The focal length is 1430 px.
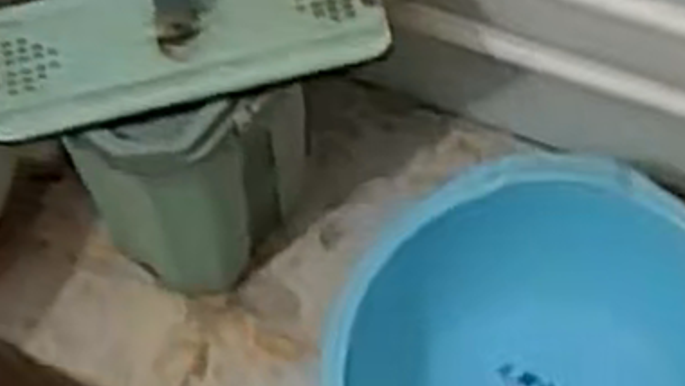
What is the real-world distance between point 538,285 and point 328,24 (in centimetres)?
33.5

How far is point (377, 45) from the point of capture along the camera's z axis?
1132 mm

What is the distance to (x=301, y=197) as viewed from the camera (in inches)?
60.18

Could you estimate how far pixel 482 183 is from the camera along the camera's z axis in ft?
4.39

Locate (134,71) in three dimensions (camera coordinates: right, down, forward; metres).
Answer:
(-0.167, -0.098, 1.137)

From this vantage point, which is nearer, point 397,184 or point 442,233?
point 442,233

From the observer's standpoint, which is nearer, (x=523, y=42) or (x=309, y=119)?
(x=523, y=42)

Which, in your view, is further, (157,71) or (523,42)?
(523,42)

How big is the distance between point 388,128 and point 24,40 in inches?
20.20

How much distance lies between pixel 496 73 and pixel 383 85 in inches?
5.11

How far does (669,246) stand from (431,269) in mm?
222

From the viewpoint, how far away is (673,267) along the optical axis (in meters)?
1.26

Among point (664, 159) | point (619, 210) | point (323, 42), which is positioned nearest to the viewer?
point (323, 42)

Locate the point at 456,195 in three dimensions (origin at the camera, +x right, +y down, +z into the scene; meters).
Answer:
(0.108, 0.002, 1.347)

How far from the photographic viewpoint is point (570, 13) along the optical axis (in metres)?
1.27

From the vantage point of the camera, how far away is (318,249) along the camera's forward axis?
149.9 cm

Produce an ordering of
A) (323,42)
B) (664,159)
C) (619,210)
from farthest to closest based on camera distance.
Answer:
(664,159) → (619,210) → (323,42)

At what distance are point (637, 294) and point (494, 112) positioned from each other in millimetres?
321

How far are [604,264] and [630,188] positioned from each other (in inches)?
2.85

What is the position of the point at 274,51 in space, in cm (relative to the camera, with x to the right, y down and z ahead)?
(-5.4, -11.3, 113.0)

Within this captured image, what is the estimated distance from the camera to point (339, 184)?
1.53 meters

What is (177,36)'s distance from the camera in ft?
3.73

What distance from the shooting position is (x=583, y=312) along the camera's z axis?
1.29 m
